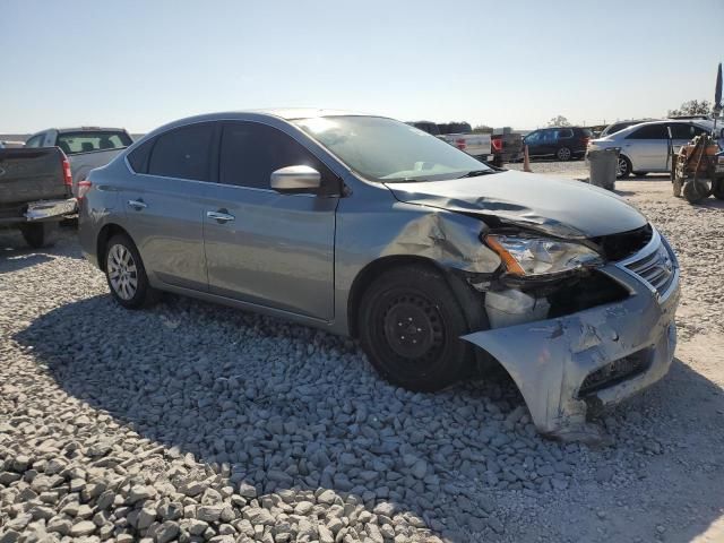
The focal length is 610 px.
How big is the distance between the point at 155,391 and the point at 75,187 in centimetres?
785

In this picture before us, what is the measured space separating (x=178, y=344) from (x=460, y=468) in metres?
2.64

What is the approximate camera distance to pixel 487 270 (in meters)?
3.25

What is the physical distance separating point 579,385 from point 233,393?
2045 millimetres

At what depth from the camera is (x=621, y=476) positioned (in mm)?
2949

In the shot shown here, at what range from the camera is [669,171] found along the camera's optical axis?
17.5 meters

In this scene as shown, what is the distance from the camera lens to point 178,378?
4.11 metres

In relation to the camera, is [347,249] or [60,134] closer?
[347,249]

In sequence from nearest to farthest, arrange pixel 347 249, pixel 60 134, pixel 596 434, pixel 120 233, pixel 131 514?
1. pixel 131 514
2. pixel 596 434
3. pixel 347 249
4. pixel 120 233
5. pixel 60 134

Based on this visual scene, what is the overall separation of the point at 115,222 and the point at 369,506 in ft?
12.7

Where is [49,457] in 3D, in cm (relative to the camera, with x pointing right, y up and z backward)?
(-159, -94, -312)

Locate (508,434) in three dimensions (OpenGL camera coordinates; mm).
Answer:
(775, -865, -3254)

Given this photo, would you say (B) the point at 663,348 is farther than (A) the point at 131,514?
Yes

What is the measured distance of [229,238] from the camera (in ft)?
14.7

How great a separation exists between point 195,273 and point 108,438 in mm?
1799

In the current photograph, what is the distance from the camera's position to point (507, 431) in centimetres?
329

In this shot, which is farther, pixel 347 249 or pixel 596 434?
pixel 347 249

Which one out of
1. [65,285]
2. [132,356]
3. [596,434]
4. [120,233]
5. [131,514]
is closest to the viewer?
[131,514]

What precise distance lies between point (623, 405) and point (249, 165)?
2.98 metres

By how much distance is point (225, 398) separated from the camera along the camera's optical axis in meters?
3.77

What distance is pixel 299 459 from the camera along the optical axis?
10.1 ft

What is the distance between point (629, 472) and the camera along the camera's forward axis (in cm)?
298

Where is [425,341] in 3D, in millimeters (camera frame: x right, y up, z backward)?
(365, -398, -3514)
